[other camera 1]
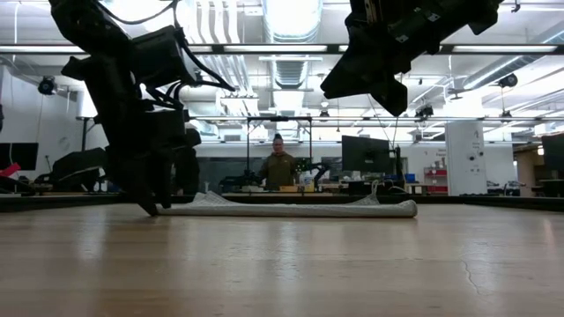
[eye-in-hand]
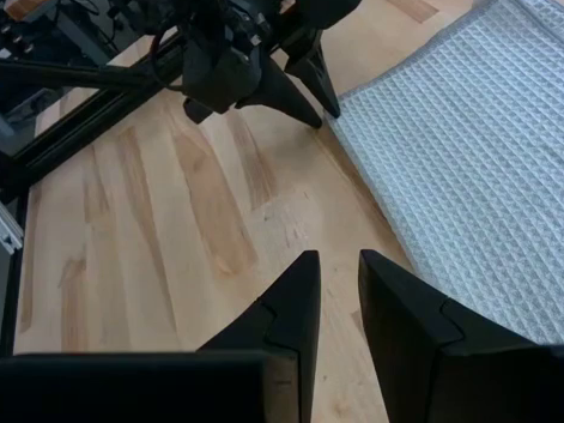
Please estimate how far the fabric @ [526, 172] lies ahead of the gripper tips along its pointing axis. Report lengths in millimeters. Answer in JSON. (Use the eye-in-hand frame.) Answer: {"estimate_mm": 156}
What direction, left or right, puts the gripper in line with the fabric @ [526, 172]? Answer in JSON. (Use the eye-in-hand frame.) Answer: {"estimate": "right"}
